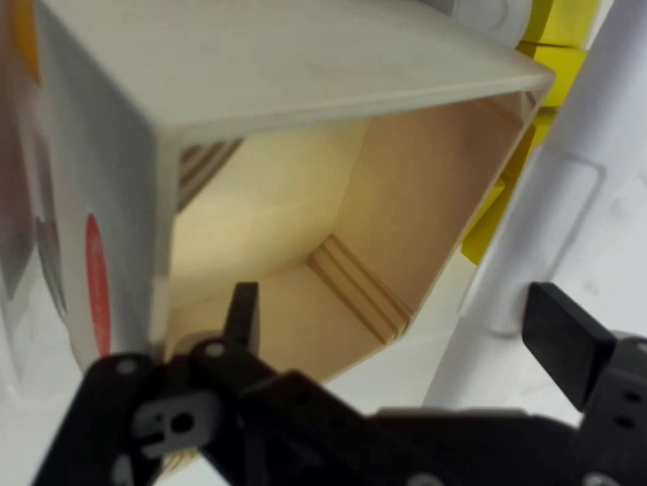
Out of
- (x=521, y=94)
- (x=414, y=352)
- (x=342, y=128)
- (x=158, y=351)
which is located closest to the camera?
(x=158, y=351)

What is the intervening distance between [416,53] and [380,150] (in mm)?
73

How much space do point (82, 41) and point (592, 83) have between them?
13.4 cm

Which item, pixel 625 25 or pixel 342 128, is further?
pixel 342 128

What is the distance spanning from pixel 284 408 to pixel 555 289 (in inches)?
4.05

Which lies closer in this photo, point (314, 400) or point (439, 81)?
point (314, 400)

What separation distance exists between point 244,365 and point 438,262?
120 mm

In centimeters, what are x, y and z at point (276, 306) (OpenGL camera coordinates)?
(-2.2, -2.9, -22.7)

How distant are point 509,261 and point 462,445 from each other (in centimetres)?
9.2

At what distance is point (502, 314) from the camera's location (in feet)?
0.566

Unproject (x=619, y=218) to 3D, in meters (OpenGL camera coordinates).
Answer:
(0.092, 0.008, -0.159)

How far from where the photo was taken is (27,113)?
0.173 m

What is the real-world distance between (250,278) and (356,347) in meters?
0.058

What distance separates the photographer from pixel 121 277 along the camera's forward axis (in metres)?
0.116

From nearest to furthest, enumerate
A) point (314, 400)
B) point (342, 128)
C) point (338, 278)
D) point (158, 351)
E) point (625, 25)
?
1. point (314, 400)
2. point (158, 351)
3. point (625, 25)
4. point (342, 128)
5. point (338, 278)

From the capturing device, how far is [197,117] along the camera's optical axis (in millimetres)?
89

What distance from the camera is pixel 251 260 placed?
22.4 centimetres

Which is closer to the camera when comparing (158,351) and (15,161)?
(158,351)

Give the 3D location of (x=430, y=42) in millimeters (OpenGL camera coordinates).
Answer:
(32, 60, -151)

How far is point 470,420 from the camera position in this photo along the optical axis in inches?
3.80

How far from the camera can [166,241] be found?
98 millimetres

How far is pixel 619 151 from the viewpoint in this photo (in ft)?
0.483

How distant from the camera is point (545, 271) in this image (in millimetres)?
164
